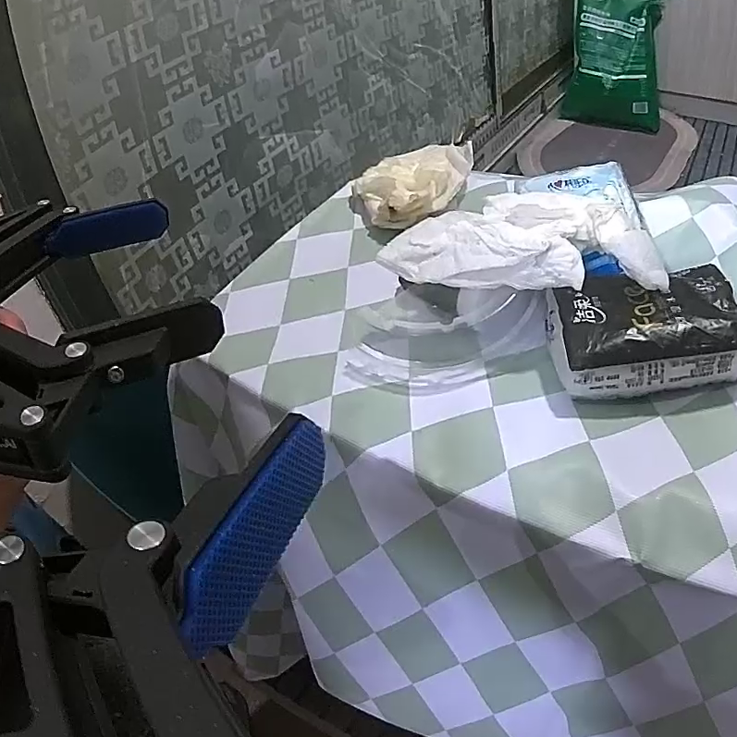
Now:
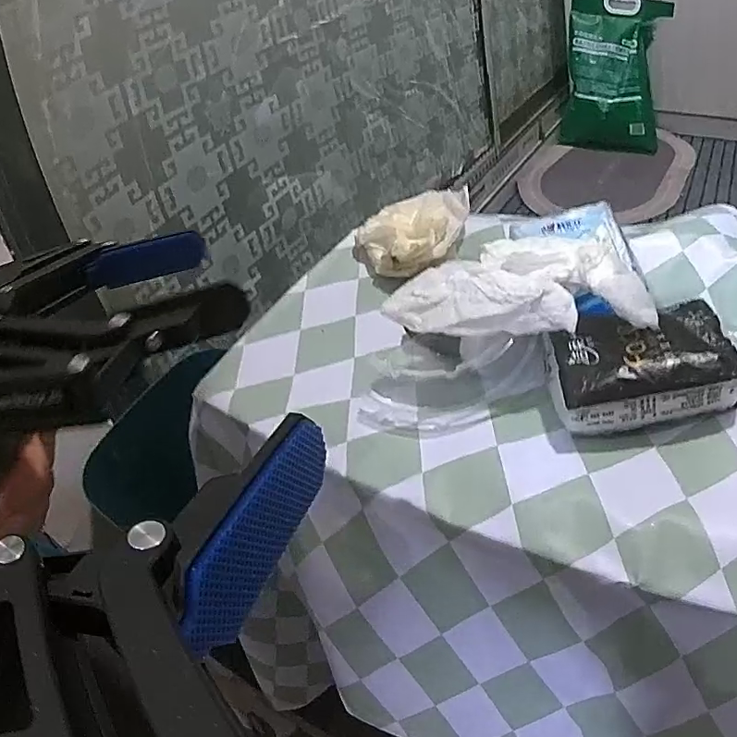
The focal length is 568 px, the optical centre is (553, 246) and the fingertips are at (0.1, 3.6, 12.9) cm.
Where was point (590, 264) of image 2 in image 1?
[599, 220]
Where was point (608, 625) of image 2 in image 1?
[603, 605]
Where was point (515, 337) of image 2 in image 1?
[517, 292]
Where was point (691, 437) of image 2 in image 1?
[698, 408]
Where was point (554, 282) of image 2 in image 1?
[560, 237]
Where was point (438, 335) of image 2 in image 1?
[436, 286]
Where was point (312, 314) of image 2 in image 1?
[302, 264]
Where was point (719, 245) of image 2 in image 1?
[730, 214]
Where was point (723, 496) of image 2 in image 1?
[731, 470]
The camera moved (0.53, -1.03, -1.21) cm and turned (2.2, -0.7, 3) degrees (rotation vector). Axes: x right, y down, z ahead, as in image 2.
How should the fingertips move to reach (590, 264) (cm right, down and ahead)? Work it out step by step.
In image 1: (599, 220)
Lens distortion: small
Without the rotation = (599, 220) rotated by (-2.2, 0.7, -3) degrees = (605, 239)
Shift in y = 239 - 264 = -25 px
Pixels from centre = 239 - 246 = -7 px
Depth = (focal length * move down - pixels from centre * move ahead) / shift = (568 * (-1.03) - (-7) * (-1.21)) / (-25) = (-585.04 - 8.47) / (-25) = -593.51 / (-25) = 23.7 cm
Right of the camera = (x - centre x) * depth / focal length = (590 - 553) * 23.7 / 568 = 1.5 cm
Down from the camera = (y - centre y) * depth / focal length = (264 - 246) * 23.7 / 568 = 0.8 cm
Offset = (right, down, depth) - fingertips = (1.5, 0.8, 23.7) - (0.1, 3.6, 12.9) = (1.4, -2.8, 10.8) cm
Between the fingers? no
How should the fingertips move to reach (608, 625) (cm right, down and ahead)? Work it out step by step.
In image 1: (603, 605)
Lens distortion: too large to triangulate
Depth by eye ≈ 15.8 cm
Right of the camera ≈ 1.8 cm
Down from the camera ≈ 12.6 cm
Offset = (right, down, depth) - fingertips = (1.8, 12.6, 15.8) - (0.1, 3.6, 12.9) = (1.7, 9.0, 2.9) cm
Between the fingers? no
